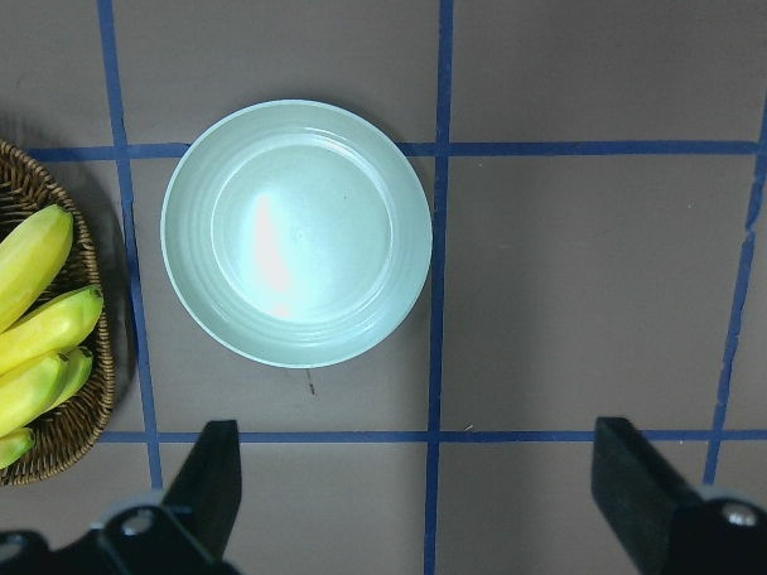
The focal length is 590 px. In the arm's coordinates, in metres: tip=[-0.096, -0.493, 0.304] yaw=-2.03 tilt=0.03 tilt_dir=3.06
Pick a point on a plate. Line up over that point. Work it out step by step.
Plate: pixel (297, 217)
Going straight down, the gripper lands at: (392, 247)
Offset right in the picture ~ -0.072 m
Offset up in the picture ~ 0.024 m
Picture right, in the arm's axes = (cos(yaw), sin(yaw)) = (cos(-2.03), sin(-2.03)) = (-0.443, -0.896)
Picture up, in the arm's axes = (-sin(yaw), cos(yaw)) = (0.896, -0.443)
Move = offset right * picture right + offset up * picture up = -0.072 * (-0.443, -0.896) + 0.024 * (0.896, -0.443) = (0.053, 0.054) m
Target = tip + move = (-0.096, -0.493) + (0.053, 0.054) = (-0.043, -0.439) m
Distance to move = sqrt(0.053**2 + 0.054**2) = 0.076 m
Lined up already (within 0.02 m)? 0.076 >= 0.02, so no
